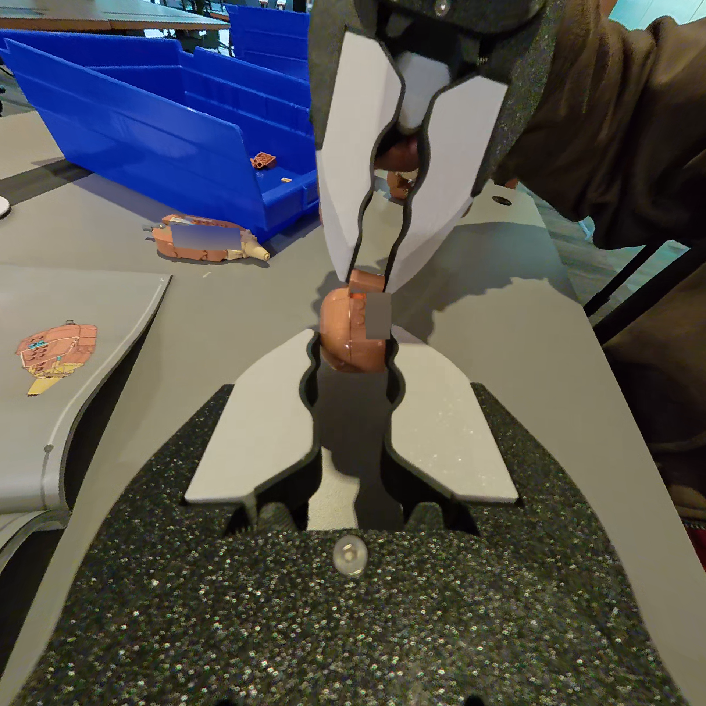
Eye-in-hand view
Q1. Taking depth into account, what's the distance between the spot at (666, 311) and the spot at (555, 378)?
A1. Around 10.4 cm

Q2. Camera distance of the spot at (239, 49)?
A2. Around 56.2 cm

Q3. What is the depth value of the spot at (666, 311)?
A3. Around 24.2 cm

Q4. I want to know how far the spot at (538, 111) is from the camera.
A4. Around 21.6 cm

